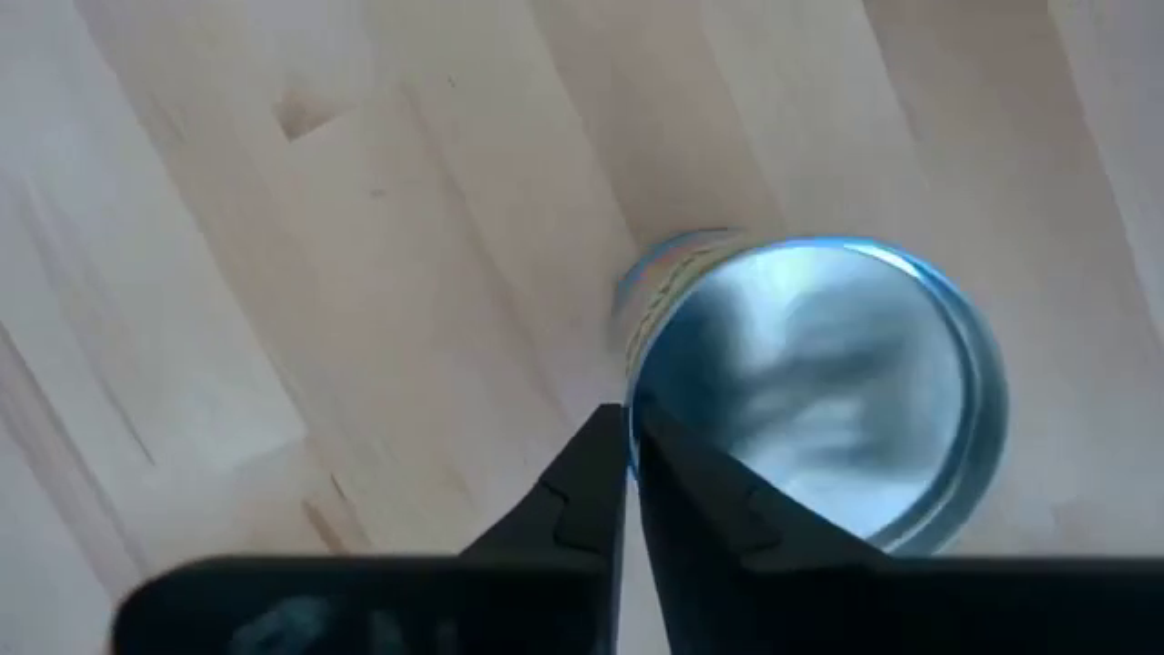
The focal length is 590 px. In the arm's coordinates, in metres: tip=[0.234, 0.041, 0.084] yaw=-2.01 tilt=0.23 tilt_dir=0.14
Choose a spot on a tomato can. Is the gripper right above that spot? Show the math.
Tomato can: at (821, 393)
Spot straight below the gripper: (646, 332)
Gap right in the picture: about 0.036 m
Gap up in the picture: about 0.004 m
Picture right, in the arm's axes = (cos(yaw), sin(yaw)) = (cos(-2.01), sin(-2.01)) = (-0.425, -0.905)
Picture up, in the arm's axes = (-sin(yaw), cos(yaw)) = (0.905, -0.425)
Move = gap right * picture right + gap up * picture up = 0.036 * (-0.425, -0.905) + 0.004 * (0.905, -0.425) = (-0.012, -0.034) m
Goal = tip + move = (0.234, 0.041) + (-0.012, -0.034) = (0.222, 0.007) m
Length of the move = sqrt((-0.012)^2 + (-0.034)^2) = 0.036 m
Lined up (within 0.02 m)? 0.036 >= 0.02, so no
